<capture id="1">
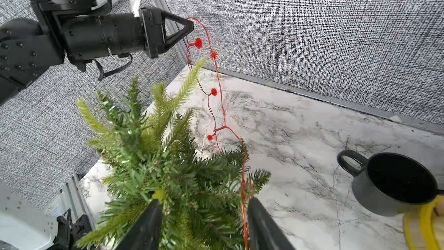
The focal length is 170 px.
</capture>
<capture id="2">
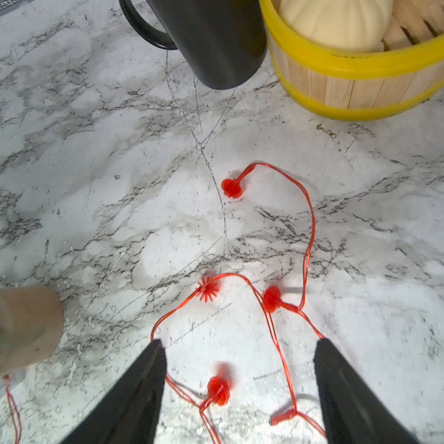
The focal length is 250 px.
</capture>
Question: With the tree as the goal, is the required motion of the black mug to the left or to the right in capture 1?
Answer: Left

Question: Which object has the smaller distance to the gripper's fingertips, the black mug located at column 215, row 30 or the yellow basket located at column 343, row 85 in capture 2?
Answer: The yellow basket

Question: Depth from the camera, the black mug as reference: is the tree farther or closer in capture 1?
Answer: Closer

